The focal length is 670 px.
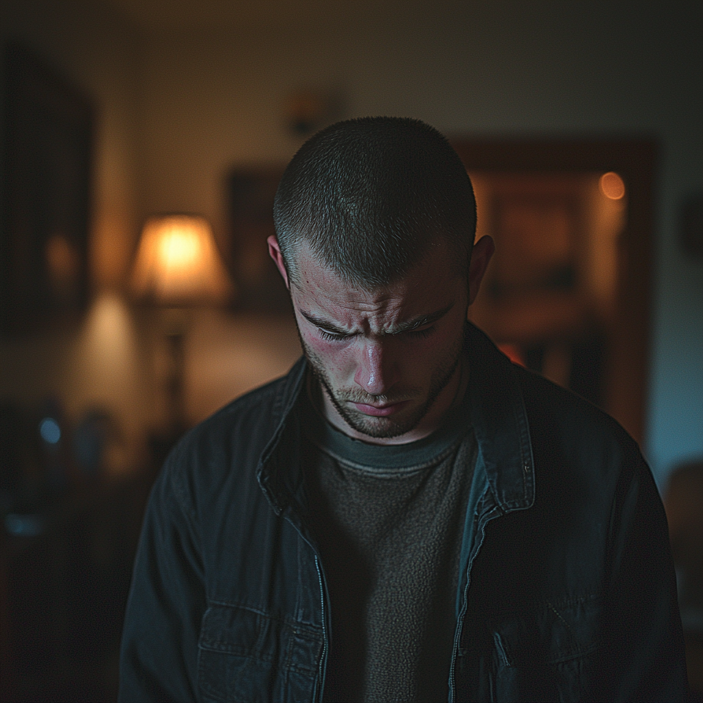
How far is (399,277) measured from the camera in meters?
0.85

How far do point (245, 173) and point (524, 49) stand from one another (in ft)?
4.74

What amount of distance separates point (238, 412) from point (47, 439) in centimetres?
131

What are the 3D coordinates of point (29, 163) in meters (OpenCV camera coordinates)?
(-1.07, -0.62, 2.24)

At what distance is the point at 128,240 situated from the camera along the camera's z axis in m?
3.24

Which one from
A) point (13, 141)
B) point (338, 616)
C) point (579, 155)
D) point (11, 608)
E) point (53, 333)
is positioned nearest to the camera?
point (338, 616)

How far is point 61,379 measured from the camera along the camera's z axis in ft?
8.46

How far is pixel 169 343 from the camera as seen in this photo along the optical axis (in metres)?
3.17

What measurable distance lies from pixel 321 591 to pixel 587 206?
5459mm

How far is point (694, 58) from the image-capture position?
3.11 metres

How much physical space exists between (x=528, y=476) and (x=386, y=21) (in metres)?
2.86

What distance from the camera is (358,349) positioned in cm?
90

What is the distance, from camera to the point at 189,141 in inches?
132

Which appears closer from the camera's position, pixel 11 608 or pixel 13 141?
pixel 11 608

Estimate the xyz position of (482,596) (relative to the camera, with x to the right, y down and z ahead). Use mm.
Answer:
(181, 338, 927)

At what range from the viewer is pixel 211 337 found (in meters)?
3.44

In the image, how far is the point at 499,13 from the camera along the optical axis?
3139 millimetres

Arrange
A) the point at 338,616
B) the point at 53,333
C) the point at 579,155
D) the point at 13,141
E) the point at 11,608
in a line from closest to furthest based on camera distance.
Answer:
the point at 338,616, the point at 11,608, the point at 13,141, the point at 53,333, the point at 579,155

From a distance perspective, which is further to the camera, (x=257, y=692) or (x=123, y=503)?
(x=123, y=503)

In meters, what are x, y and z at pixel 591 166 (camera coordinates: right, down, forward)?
(1.13, -0.88, 3.19)

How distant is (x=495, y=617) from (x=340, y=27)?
3.01m

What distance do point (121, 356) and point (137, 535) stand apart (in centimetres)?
88

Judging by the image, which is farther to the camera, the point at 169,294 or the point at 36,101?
the point at 169,294
